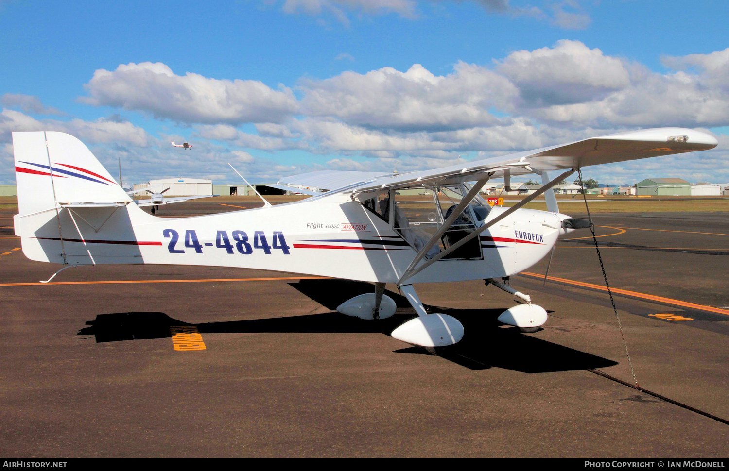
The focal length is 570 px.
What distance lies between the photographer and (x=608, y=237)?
73.1 ft

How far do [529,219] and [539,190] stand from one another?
7.19 ft

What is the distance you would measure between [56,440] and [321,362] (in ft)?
9.14

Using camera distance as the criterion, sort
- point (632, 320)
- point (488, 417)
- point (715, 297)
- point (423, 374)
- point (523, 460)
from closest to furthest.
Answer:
point (523, 460) < point (488, 417) < point (423, 374) < point (632, 320) < point (715, 297)

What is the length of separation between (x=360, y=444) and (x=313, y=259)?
3.48m

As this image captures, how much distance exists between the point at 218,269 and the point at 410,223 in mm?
8120

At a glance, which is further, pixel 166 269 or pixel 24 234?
pixel 166 269

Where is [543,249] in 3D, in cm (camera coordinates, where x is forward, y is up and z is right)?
(813, -21, 257)

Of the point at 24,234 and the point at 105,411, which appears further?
the point at 24,234

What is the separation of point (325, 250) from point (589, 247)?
45.0 ft

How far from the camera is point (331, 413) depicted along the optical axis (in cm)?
475

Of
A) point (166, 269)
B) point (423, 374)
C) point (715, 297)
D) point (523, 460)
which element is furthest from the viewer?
point (166, 269)

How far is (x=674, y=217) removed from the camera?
3656 cm

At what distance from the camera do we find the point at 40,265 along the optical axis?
47.2 feet

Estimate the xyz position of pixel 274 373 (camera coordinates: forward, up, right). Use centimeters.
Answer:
(587, -143, -93)

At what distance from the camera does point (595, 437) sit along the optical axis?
4.29 metres

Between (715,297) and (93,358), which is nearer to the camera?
(93,358)

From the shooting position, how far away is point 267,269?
725 centimetres

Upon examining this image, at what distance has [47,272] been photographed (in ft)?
44.2

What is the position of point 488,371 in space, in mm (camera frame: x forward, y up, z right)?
(5953, -1431, 1299)

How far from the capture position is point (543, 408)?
16.1 feet

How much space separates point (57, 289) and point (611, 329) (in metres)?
9.73

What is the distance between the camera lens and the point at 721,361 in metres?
6.27
